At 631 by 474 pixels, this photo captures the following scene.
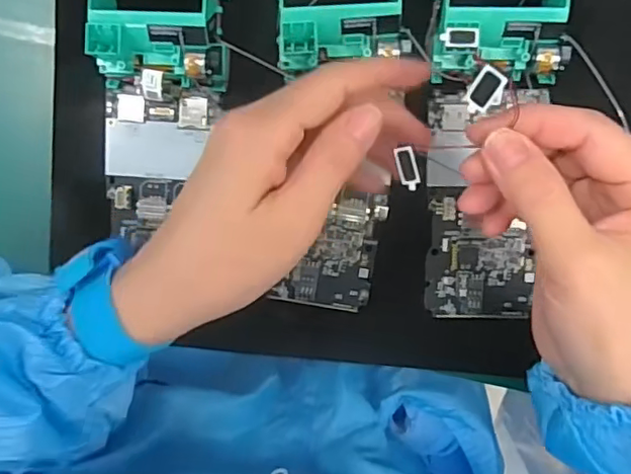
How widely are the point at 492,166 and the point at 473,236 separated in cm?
12.1

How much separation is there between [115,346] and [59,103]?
0.168m

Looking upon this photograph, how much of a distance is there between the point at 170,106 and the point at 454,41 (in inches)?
6.38

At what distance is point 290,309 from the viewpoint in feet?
1.177

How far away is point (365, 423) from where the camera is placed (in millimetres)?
358

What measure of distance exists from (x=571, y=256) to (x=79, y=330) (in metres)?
0.201

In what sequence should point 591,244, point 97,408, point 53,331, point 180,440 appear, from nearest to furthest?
point 591,244 → point 53,331 → point 97,408 → point 180,440

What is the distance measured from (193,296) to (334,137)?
0.086m

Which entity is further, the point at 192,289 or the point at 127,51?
the point at 127,51

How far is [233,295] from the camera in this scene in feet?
0.796

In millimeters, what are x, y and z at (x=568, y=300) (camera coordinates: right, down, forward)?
(96, 24, 221)

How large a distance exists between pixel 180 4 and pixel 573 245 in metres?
0.256

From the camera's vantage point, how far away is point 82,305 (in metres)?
0.253

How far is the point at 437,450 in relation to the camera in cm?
40.2

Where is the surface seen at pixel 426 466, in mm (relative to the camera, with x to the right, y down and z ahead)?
(80, 165, 421)

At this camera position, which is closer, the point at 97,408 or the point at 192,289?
the point at 192,289

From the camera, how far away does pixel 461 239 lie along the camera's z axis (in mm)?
344

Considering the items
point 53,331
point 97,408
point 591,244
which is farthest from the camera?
point 97,408

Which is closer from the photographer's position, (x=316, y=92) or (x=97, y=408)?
(x=316, y=92)

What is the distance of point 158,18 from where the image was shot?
0.302m

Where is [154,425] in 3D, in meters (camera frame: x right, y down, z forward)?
(-0.092, 0.108, 0.332)

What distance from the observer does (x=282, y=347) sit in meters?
0.360

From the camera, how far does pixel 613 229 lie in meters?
0.225
